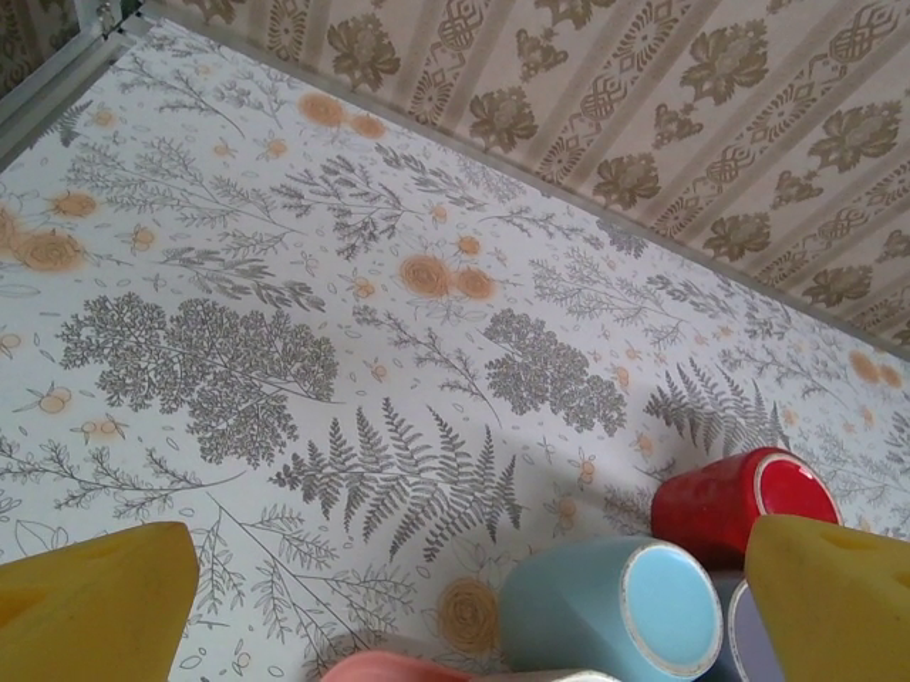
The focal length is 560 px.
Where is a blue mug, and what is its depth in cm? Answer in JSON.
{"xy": [612, 604], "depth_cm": 24.6}
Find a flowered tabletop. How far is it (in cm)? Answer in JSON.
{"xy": [286, 213], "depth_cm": 40.9}
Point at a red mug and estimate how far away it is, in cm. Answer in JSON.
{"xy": [740, 498], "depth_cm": 33.3}
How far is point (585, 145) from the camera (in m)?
0.538
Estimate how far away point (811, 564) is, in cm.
7.7
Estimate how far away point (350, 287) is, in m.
0.398
